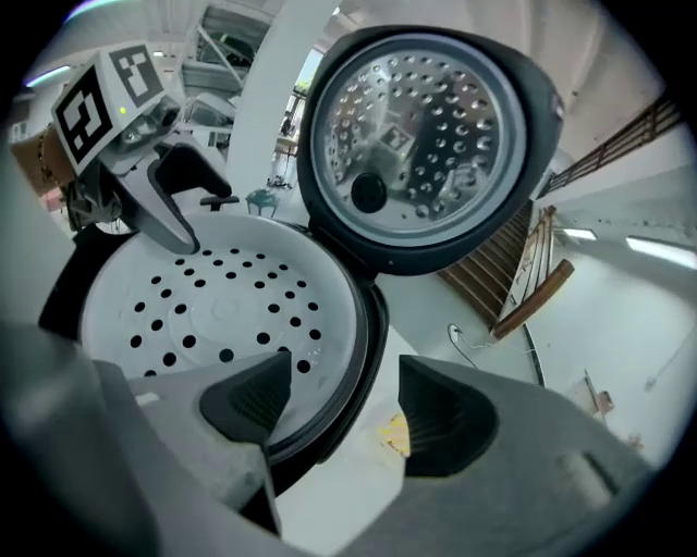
Looking at the spot at pixel (445, 321) and the spot at pixel (393, 169), the camera sits closer to the spot at pixel (393, 169).
The tray located at (217, 293) is at a depth of 5.2 inches.
From the camera, the spot at pixel (465, 283) is more distant than the spot at pixel (407, 130) by 73.6 inches.
The depth of the spot at pixel (334, 141) is 6.8 inches.
Between the spot at pixel (451, 284) and the spot at pixel (256, 296), the more distant from the lens is the spot at pixel (451, 284).
